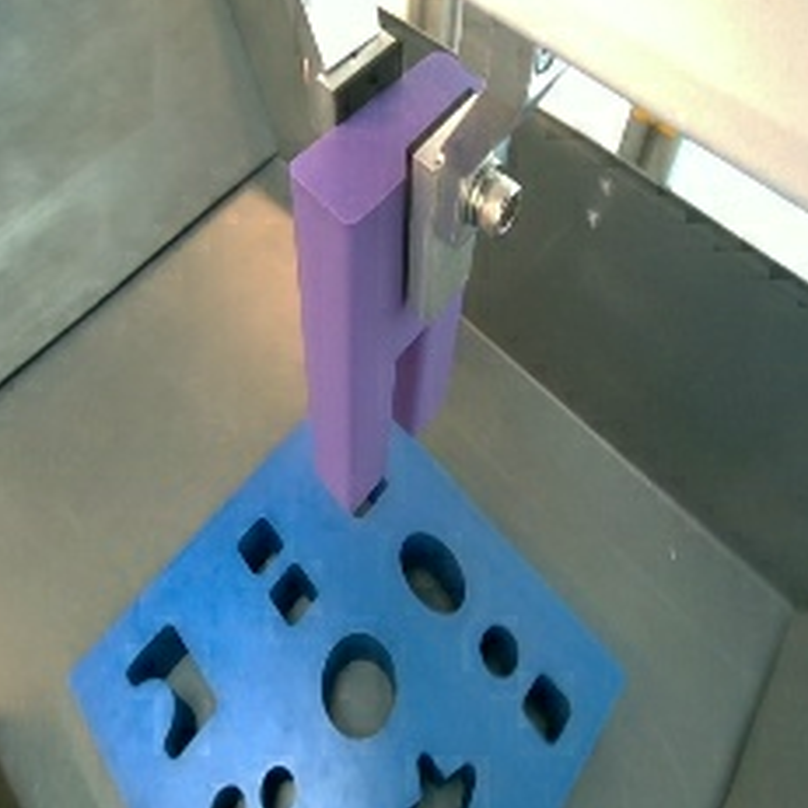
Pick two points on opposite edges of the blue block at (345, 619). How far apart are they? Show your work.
Physical size: about 27.0 cm
Endpoints: (124, 619), (571, 619)
Size in pixels = 571 - 124 = 447 px
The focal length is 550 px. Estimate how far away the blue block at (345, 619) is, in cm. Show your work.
Distance from the camera = focal length * physical size / size in pixels = 550 * 27.0 / 447 = 33.2 cm
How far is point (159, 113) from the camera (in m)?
0.517
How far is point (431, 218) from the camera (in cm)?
12.2
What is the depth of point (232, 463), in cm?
43.1
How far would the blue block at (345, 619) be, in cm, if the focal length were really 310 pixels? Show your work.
Distance from the camera = focal length * physical size / size in pixels = 310 * 27.0 / 447 = 18.7 cm
